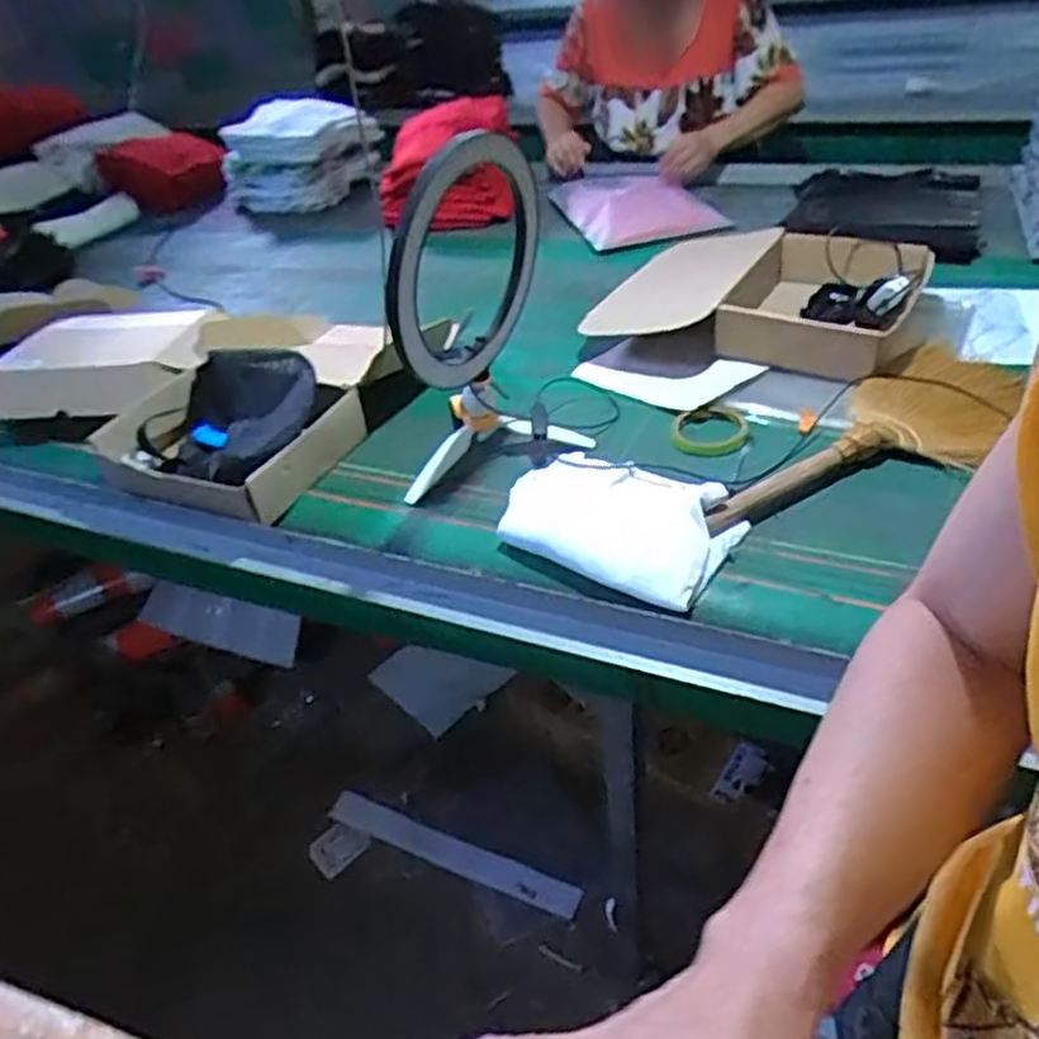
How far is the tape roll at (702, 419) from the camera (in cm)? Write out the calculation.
Edge pixels: (671, 431), (750, 431)
Actual span ≈ 9.3 cm
Span in the image = 750 - 671 = 79 px
Focal length ≈ 820 px
Distance = focal length × actual span / span in the image = 820 × 9.3 / 79 = 96.5 cm
